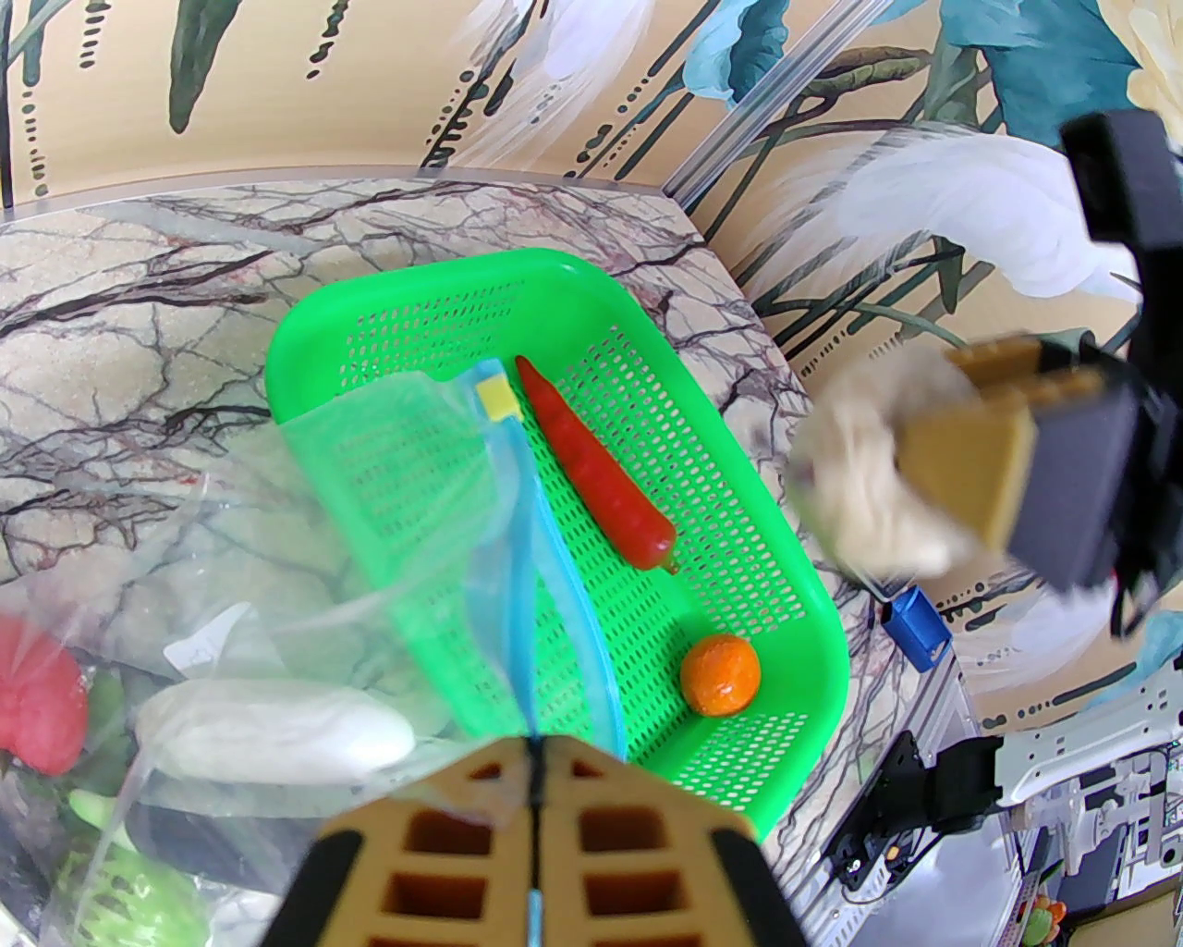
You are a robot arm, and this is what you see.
<question>Making a collage where they overlap and the real depth order is kept, which of the red chili located at x=622, y=510 or the white gourd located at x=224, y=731 goes in front?
[1] the white gourd
[2] the red chili</question>
<answer>1</answer>
<question>If a person described the white gourd as being to the left of the red chili located at x=622, y=510 here, did they make an error?
[1] yes
[2] no</question>
<answer>2</answer>
<question>If you stood where the camera is, facing the same way, which way, right or left, would you turn your head to look straight at the white gourd?
[1] right
[2] left</question>
<answer>2</answer>
<question>Scanning the photo from top to bottom, do you reach the white gourd after the red chili located at x=622, y=510?
[1] no
[2] yes</question>
<answer>2</answer>
